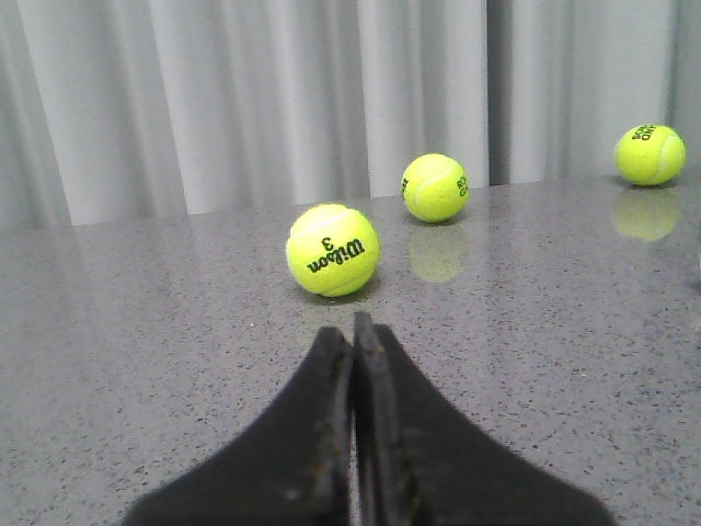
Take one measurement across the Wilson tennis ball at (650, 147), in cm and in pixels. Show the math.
Actual size ~ 6.4 cm
Edges: (650, 125), (650, 185)
Size in the image = 185 - 125 = 60 px
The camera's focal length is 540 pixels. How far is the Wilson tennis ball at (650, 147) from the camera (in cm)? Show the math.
Distance = focal length * actual size / size in the image = 540 * 6.4 / 60 = 57.6 cm
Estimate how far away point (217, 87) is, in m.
0.63
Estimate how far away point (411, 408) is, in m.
0.08
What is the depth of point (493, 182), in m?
0.70
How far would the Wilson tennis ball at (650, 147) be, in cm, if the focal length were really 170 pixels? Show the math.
Distance = focal length * actual size / size in the image = 170 * 6.4 / 60 = 18.1 cm
